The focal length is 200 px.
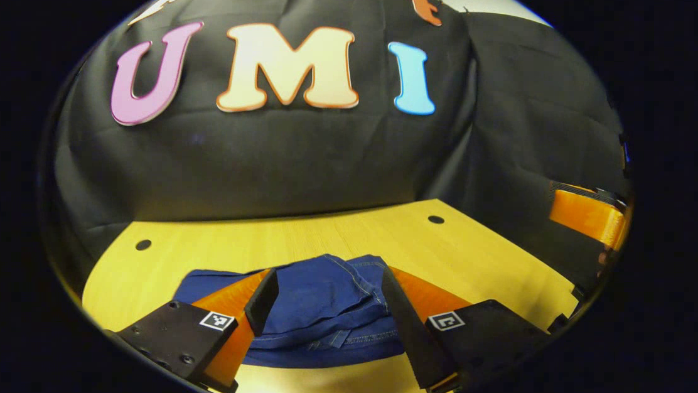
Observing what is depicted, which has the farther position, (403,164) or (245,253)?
(403,164)

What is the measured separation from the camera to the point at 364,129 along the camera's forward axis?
50.0 cm

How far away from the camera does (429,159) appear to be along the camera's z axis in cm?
61.8

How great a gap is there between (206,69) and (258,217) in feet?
1.545

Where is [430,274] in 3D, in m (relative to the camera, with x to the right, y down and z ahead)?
(0.162, 0.172, 0.346)

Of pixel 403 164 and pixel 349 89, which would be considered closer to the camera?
pixel 349 89

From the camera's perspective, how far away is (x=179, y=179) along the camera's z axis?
37.6 centimetres

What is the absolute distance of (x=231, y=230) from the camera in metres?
0.465

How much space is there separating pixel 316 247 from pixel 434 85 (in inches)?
25.27

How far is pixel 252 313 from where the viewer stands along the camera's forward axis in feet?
0.261

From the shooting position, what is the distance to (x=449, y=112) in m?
0.567

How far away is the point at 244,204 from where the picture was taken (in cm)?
47.9

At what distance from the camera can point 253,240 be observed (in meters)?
0.441

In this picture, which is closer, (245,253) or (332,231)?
(245,253)

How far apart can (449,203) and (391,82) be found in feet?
1.758

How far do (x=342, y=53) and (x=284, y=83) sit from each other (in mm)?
180

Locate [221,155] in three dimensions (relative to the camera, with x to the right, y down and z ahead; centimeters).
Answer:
(-29.7, -10.8, 39.4)
